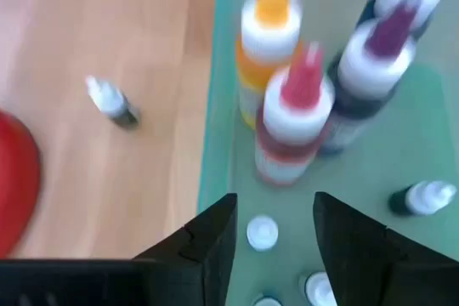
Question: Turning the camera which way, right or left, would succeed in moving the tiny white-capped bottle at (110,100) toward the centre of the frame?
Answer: Left.

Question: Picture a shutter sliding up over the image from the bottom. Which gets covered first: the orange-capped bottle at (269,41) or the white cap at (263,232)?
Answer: The white cap.

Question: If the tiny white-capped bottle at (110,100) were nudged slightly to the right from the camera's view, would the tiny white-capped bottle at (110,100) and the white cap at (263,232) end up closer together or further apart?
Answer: Closer together.

